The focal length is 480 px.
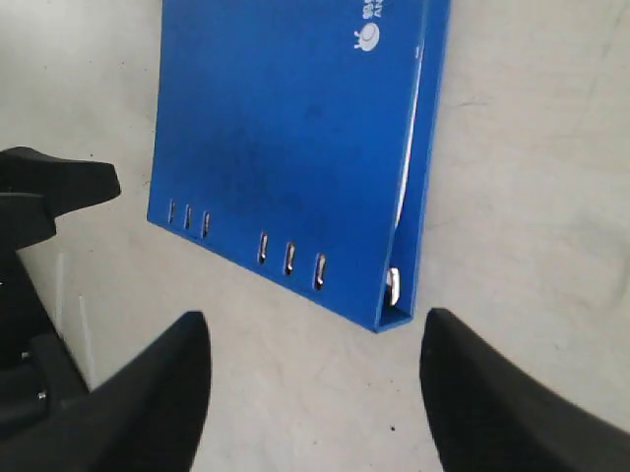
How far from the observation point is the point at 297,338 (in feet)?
0.797

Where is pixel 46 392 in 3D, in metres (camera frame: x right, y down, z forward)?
(-0.277, 0.184, 0.509)

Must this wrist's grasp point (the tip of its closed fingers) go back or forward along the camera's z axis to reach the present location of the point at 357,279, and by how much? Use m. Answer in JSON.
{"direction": "forward", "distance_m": 0.061}

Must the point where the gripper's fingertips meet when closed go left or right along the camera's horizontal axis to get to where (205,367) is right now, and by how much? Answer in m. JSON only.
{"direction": "left", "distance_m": 0.029}

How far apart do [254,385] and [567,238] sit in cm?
19.2

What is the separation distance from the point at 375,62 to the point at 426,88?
0.069 ft

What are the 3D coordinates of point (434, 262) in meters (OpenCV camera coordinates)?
(0.044, 0.017, 0.179)

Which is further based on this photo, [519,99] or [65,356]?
[65,356]

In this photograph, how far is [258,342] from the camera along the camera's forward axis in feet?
0.885

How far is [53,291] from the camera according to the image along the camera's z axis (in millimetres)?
592

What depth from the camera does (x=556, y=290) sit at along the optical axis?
0.482ft

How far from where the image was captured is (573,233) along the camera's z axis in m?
0.142

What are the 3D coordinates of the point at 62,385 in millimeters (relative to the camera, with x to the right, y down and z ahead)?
(-261, 177, 510)

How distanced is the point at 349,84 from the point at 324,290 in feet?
0.266

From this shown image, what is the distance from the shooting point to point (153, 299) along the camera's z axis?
37.5cm

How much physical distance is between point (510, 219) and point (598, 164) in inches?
1.18

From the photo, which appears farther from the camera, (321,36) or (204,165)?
(204,165)

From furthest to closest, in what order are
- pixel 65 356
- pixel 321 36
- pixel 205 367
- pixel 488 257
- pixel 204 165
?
pixel 65 356, pixel 204 165, pixel 321 36, pixel 488 257, pixel 205 367

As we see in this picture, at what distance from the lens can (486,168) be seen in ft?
0.529

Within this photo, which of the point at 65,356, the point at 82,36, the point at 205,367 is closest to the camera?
the point at 205,367

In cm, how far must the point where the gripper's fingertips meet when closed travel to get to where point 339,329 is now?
10.2

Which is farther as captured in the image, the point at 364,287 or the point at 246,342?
the point at 246,342

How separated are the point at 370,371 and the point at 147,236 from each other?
23.3 centimetres

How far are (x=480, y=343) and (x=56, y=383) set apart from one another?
1.741 feet

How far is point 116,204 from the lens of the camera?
419 mm

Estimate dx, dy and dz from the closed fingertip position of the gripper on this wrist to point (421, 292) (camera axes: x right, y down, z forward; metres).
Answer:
(0.041, -0.003, 0.064)

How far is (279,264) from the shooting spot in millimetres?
217
